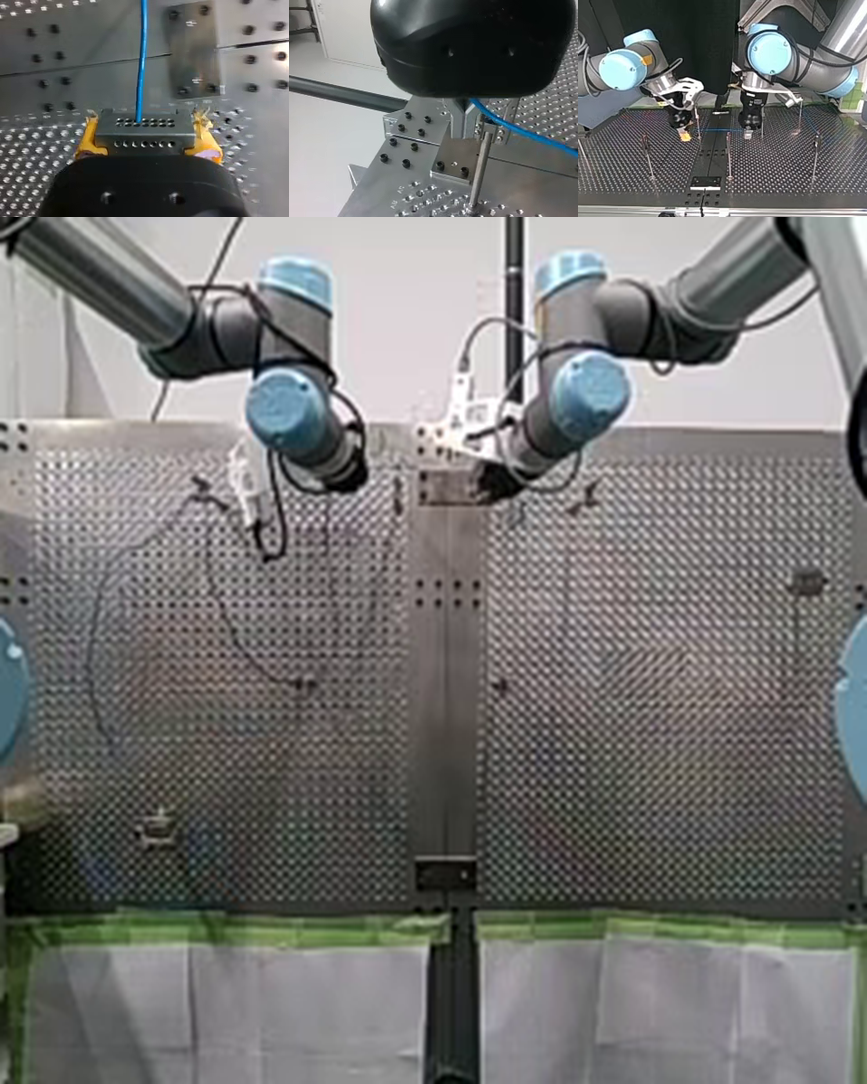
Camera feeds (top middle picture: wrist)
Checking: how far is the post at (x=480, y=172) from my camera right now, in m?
0.260 meters
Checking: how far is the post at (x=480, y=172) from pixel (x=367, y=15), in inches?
61.8 inches
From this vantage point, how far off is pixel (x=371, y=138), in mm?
1376 millimeters
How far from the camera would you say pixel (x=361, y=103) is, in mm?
503 millimeters
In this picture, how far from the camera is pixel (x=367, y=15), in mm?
1643 millimeters
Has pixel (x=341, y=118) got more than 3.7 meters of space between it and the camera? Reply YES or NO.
NO
